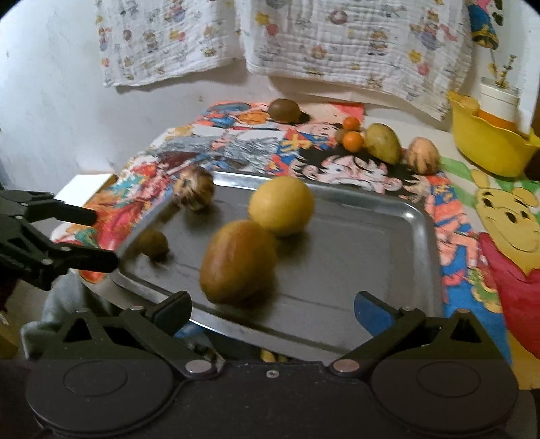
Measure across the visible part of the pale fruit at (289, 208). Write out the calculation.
Physical span ≈ 5.6 cm
Endpoints: (259, 187), (308, 222)
Span in the image = √((308 − 259)² + (222 − 187)²) = 60 px
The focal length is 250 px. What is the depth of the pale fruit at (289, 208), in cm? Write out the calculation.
Distance from the camera = focal length × physical span ÷ span in the image = 250 × 5.6 ÷ 60 = 23.3 cm
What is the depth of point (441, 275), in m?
0.19
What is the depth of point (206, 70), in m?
0.52
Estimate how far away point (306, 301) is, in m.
0.20
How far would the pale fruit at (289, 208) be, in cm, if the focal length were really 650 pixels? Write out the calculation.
Distance from the camera = focal length × physical span ÷ span in the image = 650 × 5.6 ÷ 60 = 60.7 cm
